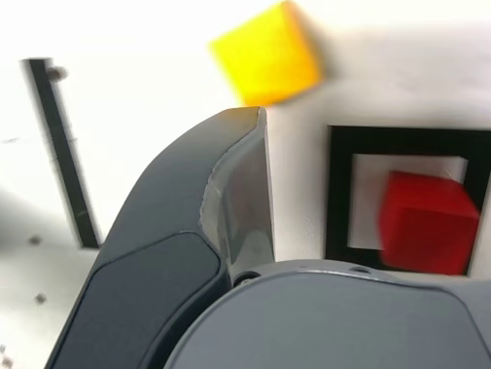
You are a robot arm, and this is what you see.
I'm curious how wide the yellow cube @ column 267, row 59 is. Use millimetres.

39 millimetres or so.

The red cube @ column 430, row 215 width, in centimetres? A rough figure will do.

Somewhere near 5 centimetres.

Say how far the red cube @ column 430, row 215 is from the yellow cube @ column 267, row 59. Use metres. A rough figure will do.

It's about 0.12 metres.

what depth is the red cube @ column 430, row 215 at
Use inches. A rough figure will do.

Depth: 8 inches.

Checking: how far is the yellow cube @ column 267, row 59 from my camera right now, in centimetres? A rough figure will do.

Around 17 centimetres.

